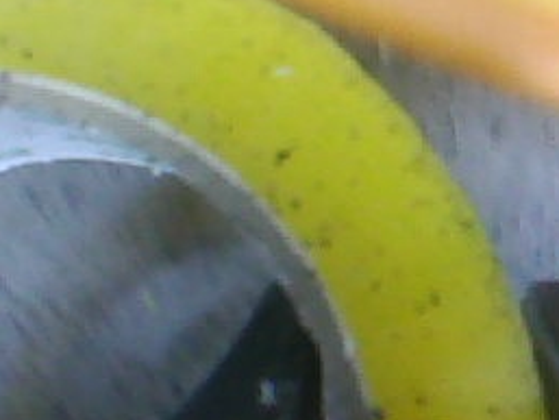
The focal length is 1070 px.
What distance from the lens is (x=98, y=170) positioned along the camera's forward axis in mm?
194

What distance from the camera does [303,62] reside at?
3.66 inches

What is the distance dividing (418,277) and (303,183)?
13mm

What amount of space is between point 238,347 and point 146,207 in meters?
0.094

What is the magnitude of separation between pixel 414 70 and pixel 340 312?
0.347ft

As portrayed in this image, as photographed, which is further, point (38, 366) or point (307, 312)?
point (38, 366)

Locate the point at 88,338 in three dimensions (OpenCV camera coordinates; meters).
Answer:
(-0.032, 0.021, 0.192)

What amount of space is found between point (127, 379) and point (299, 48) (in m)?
0.108

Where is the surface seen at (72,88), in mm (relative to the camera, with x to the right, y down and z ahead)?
(-17, -10, 93)

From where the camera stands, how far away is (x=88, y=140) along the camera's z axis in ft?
0.370

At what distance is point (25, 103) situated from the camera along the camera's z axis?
94 millimetres

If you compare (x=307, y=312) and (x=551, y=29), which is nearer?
(x=307, y=312)

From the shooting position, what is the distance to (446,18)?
12.4 centimetres

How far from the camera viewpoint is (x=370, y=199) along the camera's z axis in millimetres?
91

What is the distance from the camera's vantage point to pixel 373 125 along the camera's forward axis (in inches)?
3.64

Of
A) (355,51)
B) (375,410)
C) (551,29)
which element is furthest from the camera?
(355,51)

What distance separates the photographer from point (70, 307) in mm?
193

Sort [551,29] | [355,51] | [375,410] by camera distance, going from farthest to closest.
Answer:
[355,51] → [551,29] → [375,410]

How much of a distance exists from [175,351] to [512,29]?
0.296 feet

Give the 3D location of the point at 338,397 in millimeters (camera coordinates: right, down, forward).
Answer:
(5, 15, 90)

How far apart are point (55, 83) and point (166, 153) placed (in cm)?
1.1

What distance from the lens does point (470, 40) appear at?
0.407ft
